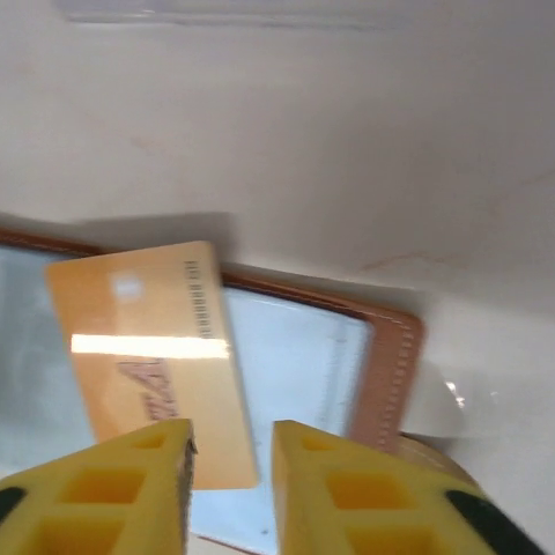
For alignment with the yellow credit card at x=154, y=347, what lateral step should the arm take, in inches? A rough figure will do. 1 in left
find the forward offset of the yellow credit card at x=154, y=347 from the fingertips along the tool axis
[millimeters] ~46 mm
